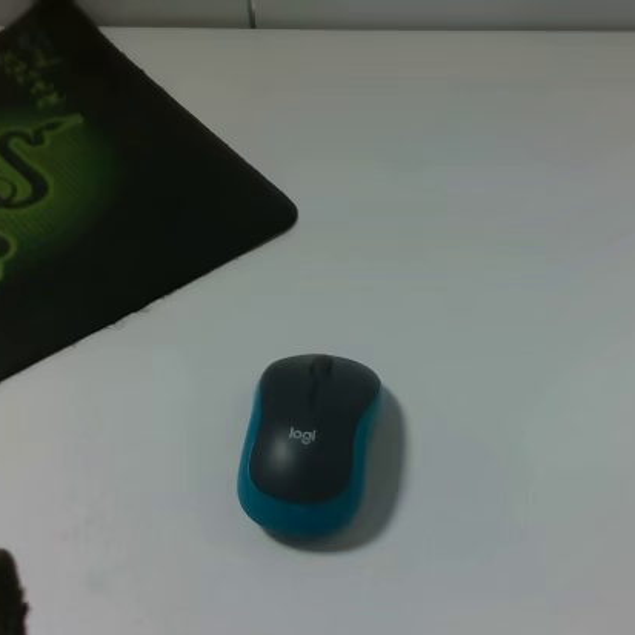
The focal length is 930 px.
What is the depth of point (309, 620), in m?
0.381
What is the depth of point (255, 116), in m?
0.592
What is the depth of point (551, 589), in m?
0.390
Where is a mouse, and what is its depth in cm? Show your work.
Position in the image: (315, 400)
Endpoints: (246, 434), (366, 458)
Apparent size = √((366 - 246)² + (458 - 434)²) = 122 px
Actual size ≈ 5.3 cm
Depth = focal length · actual size / apparent size = 930 · 5.3 / 122 = 40.4 cm
